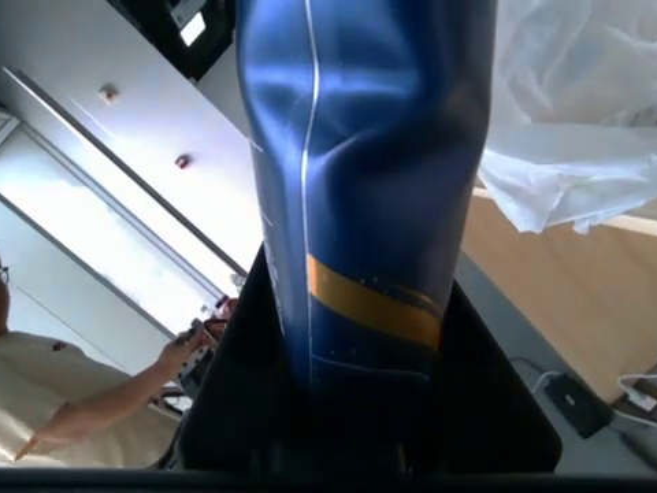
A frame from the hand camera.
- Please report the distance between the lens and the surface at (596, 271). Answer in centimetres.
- 124.0 centimetres.
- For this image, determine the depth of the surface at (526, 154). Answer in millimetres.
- 369 millimetres.
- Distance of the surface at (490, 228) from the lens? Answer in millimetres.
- 1119 millimetres.
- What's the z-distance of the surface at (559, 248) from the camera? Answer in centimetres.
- 119.5 centimetres.
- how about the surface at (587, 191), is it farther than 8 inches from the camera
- Yes.
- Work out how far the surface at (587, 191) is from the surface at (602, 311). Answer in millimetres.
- 1155 millimetres.
